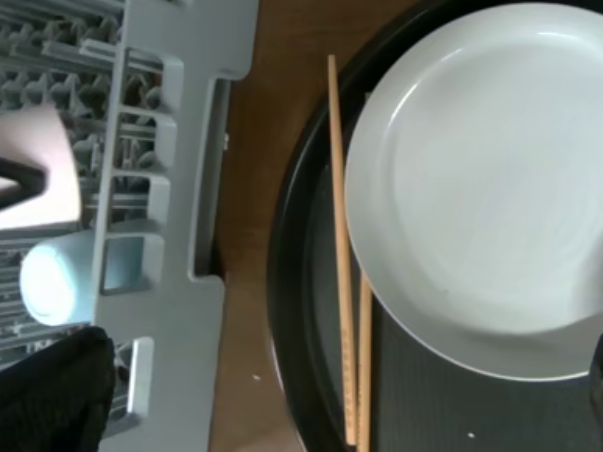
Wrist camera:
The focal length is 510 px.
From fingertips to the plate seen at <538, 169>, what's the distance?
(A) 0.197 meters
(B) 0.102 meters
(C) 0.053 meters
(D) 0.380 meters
A
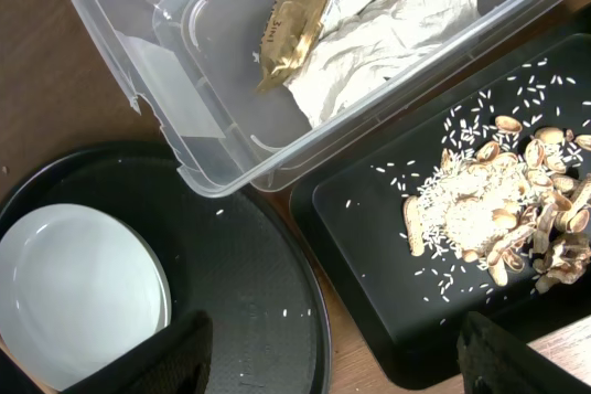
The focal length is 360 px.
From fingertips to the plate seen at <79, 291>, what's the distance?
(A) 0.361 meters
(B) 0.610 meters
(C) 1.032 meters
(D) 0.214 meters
A
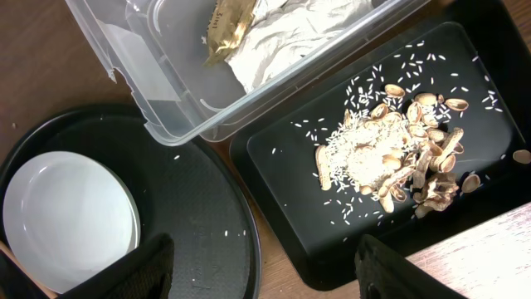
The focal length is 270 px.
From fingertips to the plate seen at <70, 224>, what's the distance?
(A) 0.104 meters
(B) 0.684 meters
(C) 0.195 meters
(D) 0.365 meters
D
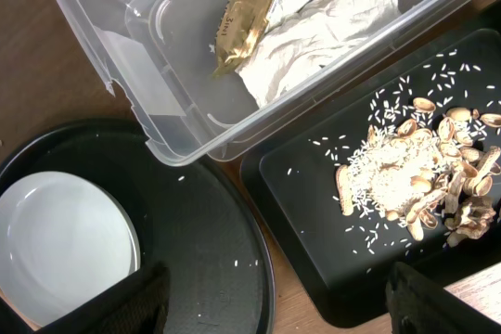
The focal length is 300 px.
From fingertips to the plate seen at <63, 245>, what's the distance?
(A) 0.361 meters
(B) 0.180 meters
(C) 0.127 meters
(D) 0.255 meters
A
